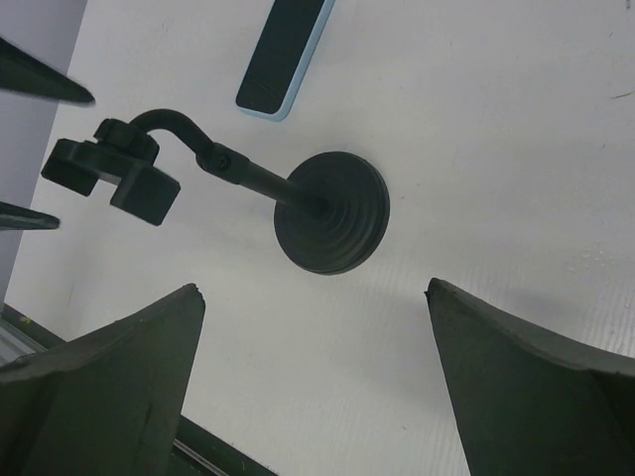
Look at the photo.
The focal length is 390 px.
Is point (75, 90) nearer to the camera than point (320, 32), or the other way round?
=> It looks like point (75, 90) is nearer.
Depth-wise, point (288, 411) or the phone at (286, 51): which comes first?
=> The nearer one is point (288, 411).
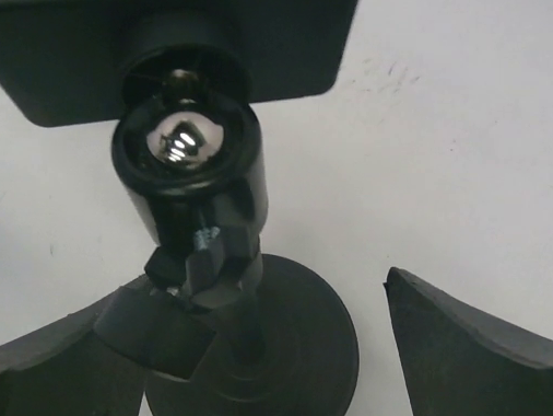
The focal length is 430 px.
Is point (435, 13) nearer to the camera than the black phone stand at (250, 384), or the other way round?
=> It looks like the black phone stand at (250, 384) is nearer.
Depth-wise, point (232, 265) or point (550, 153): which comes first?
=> The nearer one is point (232, 265).
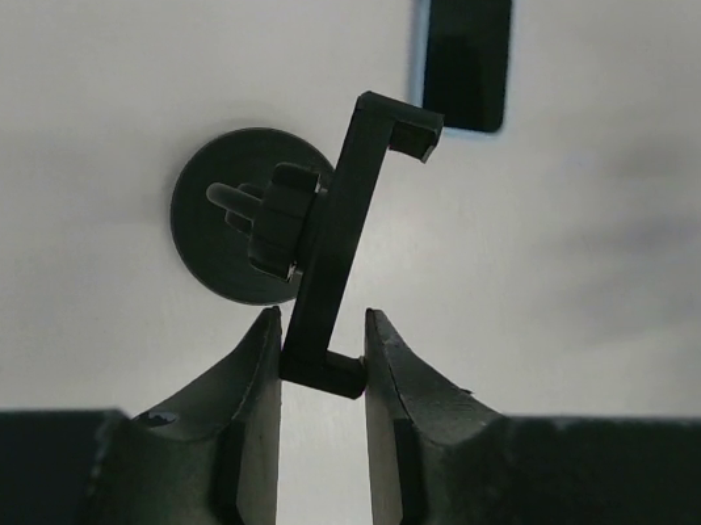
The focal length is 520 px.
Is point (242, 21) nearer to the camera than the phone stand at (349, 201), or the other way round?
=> It looks like the phone stand at (349, 201) is nearer.
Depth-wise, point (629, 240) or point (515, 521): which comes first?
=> The nearer one is point (515, 521).
